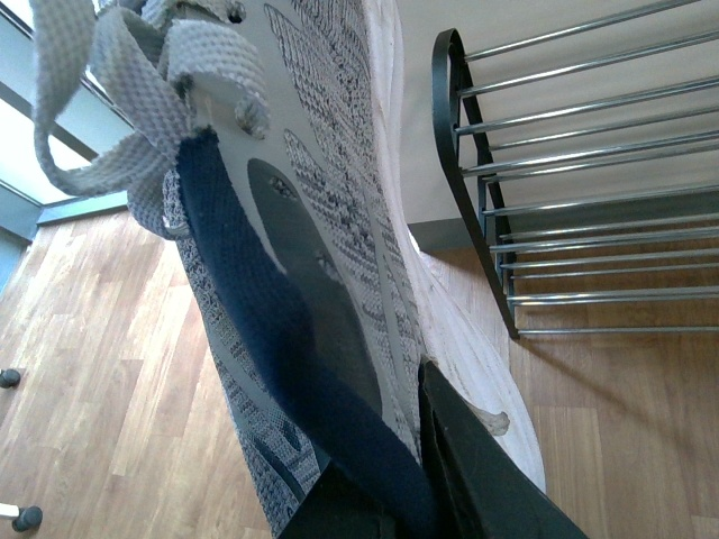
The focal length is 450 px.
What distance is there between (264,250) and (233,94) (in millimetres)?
27

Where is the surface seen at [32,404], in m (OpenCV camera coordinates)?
(-1.054, 0.416, 1.431)

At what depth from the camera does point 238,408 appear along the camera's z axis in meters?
0.095

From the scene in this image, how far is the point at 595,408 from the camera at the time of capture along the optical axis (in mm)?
689

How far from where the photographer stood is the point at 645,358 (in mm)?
693

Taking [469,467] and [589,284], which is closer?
[469,467]

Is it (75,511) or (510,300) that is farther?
(75,511)

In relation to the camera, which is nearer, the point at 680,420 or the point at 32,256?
the point at 680,420

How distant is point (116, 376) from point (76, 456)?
23.2cm

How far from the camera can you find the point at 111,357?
4.586ft

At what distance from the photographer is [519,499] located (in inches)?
2.38

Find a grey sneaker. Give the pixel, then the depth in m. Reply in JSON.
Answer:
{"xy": [326, 203], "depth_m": 0.087}

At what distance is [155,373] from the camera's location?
4.217ft

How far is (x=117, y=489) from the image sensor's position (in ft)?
3.696

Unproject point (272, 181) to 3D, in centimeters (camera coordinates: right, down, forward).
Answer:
(-1.5, -1.6, 7.8)

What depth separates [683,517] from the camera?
0.587 m

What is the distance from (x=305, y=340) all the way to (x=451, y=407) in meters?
0.029

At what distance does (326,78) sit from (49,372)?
1753mm
